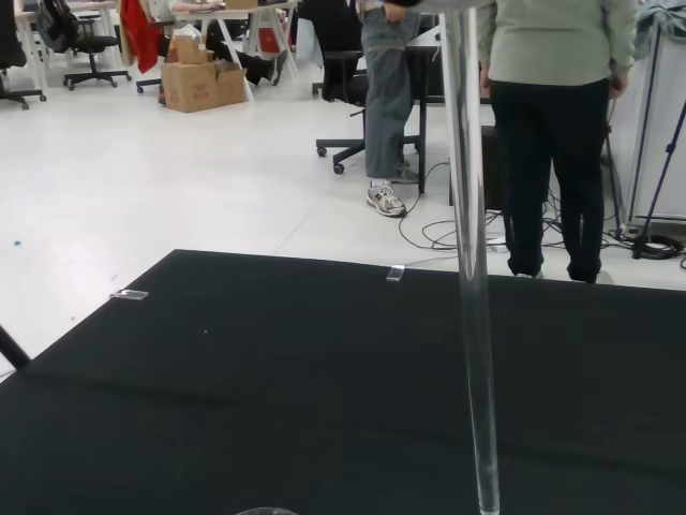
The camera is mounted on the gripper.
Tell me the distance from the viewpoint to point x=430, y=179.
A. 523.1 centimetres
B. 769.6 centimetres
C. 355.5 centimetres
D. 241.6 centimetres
C
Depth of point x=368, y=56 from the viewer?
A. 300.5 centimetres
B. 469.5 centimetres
A
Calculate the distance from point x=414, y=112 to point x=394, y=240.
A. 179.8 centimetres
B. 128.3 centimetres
A
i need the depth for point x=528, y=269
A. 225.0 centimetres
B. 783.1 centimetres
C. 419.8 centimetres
A
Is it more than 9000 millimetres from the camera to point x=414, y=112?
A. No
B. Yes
A
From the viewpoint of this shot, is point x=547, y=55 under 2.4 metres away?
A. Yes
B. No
A
